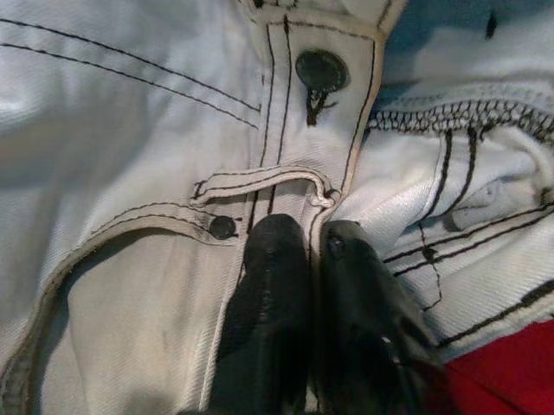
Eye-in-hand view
Q: In the actual world, the metal button at <321, 70> is how far from the surface at <202, 174>?
1) 0.047 m
2) 0.086 m
A: 1
Q: What is the true 3D distance from the surface at <22, 383> to the surface at <359, 190>?
1) 0.248 m
2) 0.524 m
3) 1.110 m
4) 0.117 m
A: 4
Q: distance the surface at <65, 383> and the surface at <129, 279>
1) 0.057 m
2) 0.082 m
3) 0.039 m
A: 3
Q: Depth to the metal button at <321, 70>, please.
1) 0.096 m
2) 0.397 m
3) 0.195 m
4) 0.807 m
A: 1
Q: What depth does the camera see the surface at <404, 188> at?
1) 0.089 m
2) 0.062 m
A: 1
Q: Say the depth of the surface at <65, 383>.
1) 0.107 m
2) 0.068 m
A: 1
